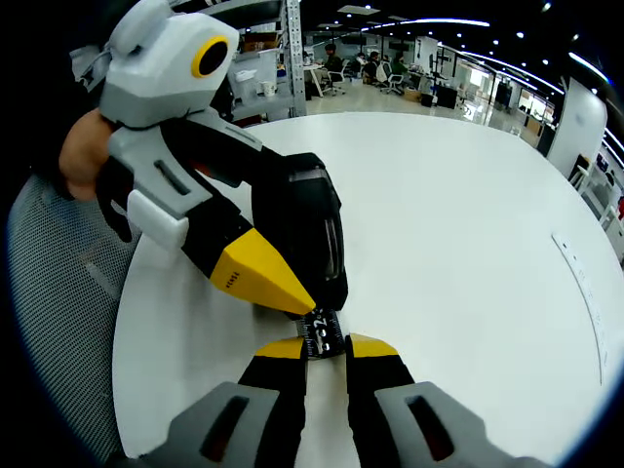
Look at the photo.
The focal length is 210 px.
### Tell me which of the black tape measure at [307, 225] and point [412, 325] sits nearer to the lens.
Should be the black tape measure at [307, 225].

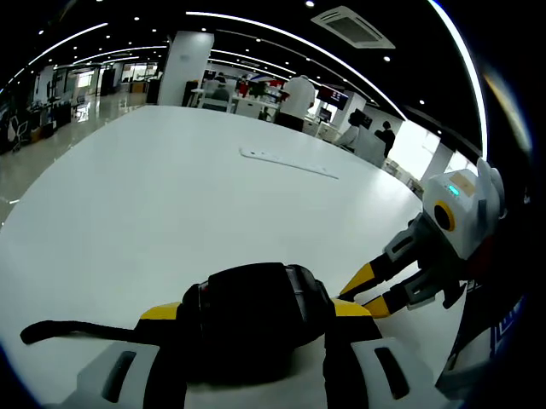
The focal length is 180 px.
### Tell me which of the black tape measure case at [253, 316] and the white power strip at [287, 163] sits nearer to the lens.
Should be the black tape measure case.

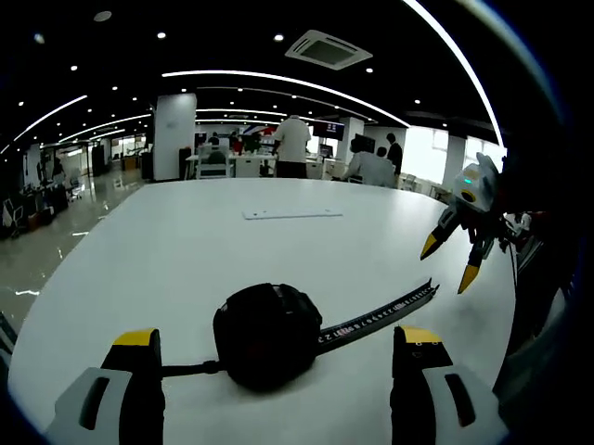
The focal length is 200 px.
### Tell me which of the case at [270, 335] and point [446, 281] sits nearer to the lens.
Should be the case at [270, 335].

